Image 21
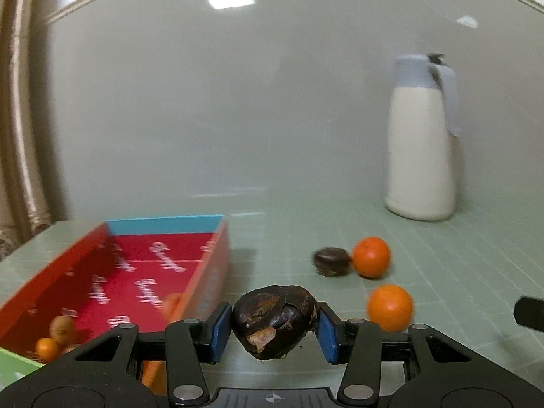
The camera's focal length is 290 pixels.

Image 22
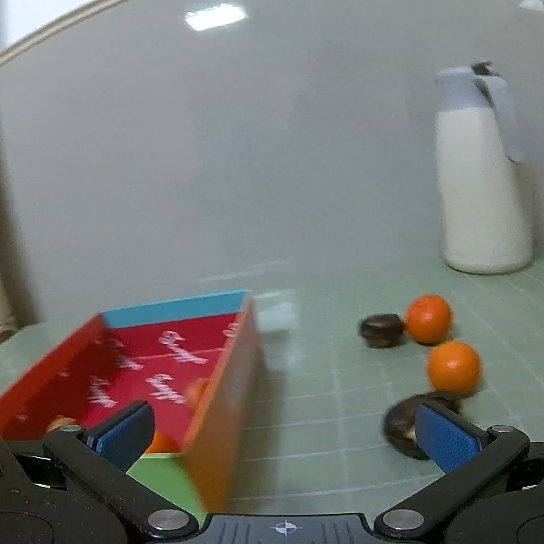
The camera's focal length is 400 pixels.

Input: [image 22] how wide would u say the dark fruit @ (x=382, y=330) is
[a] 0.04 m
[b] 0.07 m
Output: a
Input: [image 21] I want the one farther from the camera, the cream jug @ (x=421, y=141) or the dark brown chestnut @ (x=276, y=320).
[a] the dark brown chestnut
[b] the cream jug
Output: b
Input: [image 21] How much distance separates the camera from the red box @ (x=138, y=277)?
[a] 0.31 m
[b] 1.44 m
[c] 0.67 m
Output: a
